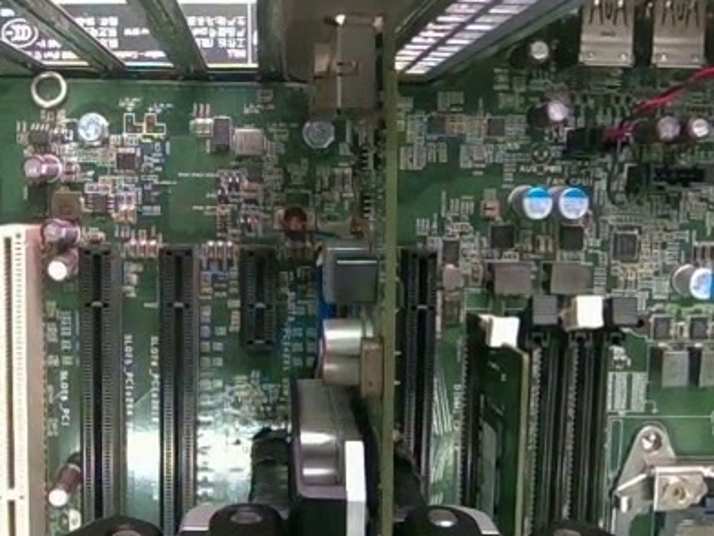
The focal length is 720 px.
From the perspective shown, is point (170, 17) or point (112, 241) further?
point (112, 241)

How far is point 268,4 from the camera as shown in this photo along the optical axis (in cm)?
11.5

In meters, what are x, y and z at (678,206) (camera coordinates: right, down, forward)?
(0.086, -0.017, 0.200)

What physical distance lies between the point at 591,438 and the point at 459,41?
4.69 inches

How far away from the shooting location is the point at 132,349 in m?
0.185

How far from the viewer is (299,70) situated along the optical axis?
166 mm

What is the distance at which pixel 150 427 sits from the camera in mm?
187

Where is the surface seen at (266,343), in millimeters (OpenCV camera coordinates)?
(-23, 19, 184)

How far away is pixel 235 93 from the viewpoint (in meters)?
0.181

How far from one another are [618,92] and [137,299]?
13.8 centimetres

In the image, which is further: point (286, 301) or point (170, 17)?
point (286, 301)

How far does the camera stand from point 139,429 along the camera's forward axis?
0.614ft

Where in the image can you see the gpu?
(365,392)

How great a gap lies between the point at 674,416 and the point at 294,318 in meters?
0.108

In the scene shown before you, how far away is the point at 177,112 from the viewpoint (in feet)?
0.591

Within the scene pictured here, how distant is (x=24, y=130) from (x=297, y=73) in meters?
0.072

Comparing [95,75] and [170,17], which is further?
[95,75]

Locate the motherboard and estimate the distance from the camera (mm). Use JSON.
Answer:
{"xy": [199, 267], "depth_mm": 185}

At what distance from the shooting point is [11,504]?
0.174m
